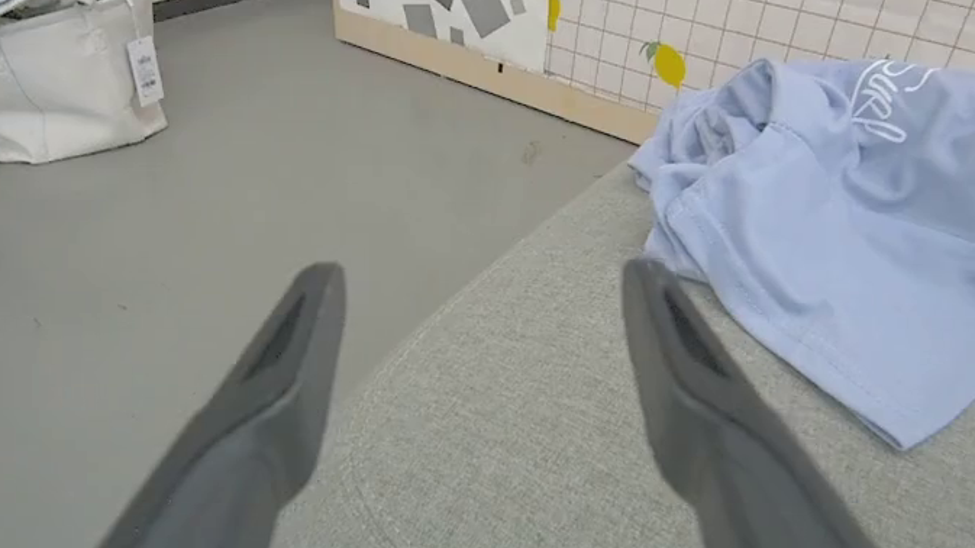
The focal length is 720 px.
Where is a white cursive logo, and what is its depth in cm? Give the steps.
Position in the image: (884, 80)
Edge pixels: (871, 133), (900, 63)
Size in pixels = sqrt((900 - 871)**2 + (133 - 63)**2) = 76 px
Actual size ~ 3.6 cm
Distance from the camera = focal length * actual size / size in pixels = 720 * 3.6 / 76 = 34.1 cm
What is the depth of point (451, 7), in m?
1.295
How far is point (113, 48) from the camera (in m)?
1.063
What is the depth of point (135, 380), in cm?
75.9
